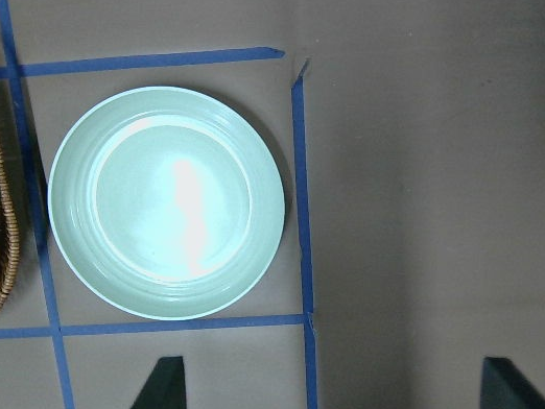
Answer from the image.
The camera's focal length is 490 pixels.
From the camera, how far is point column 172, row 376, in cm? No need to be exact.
13 cm
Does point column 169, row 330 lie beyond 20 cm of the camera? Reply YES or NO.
YES
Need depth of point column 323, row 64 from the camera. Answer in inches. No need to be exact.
16 in
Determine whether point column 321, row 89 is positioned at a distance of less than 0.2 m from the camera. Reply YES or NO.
NO
